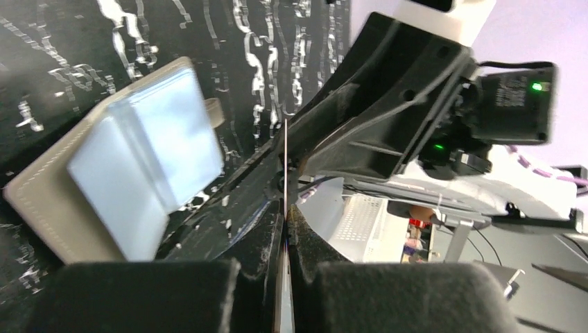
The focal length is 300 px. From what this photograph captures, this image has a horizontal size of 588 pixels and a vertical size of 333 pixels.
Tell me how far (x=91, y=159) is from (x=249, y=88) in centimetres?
19.7

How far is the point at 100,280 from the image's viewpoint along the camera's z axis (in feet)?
0.106

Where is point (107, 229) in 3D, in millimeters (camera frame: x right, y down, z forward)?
(-106, 36, 175)

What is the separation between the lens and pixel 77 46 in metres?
0.166

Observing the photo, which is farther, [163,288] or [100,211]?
[100,211]

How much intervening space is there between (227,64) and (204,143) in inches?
3.45

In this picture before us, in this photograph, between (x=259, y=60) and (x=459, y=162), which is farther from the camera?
(x=259, y=60)

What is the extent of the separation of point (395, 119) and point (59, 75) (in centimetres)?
20.2

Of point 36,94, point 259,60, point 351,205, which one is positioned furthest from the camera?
point 351,205

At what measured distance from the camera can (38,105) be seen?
155 mm

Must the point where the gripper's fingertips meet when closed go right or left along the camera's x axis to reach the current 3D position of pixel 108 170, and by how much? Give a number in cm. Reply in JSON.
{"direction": "left", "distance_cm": 10.3}

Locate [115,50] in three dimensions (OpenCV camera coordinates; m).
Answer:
(-0.109, -0.074, 0.186)

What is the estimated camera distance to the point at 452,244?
0.812 metres

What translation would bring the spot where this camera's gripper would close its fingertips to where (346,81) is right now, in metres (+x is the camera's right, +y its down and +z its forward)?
(0.041, -0.077, 0.053)

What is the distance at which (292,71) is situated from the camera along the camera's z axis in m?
0.419

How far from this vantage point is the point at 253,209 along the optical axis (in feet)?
1.277

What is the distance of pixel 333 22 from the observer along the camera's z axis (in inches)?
20.87

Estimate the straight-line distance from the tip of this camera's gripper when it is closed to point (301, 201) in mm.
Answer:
400

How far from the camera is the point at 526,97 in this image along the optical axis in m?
0.218

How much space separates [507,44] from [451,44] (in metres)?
0.501

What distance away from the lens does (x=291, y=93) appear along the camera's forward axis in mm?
426

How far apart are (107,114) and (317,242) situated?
0.156 meters

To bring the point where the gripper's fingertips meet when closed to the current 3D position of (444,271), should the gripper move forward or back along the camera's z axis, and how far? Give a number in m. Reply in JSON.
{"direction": "back", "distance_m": 0.117}

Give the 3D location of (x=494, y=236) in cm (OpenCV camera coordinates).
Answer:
(57.7, 18.8, 83.0)

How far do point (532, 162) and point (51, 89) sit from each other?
0.479m

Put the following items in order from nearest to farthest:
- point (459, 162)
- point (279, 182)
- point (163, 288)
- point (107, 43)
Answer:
point (163, 288) < point (107, 43) < point (459, 162) < point (279, 182)

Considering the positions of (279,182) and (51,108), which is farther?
(279,182)
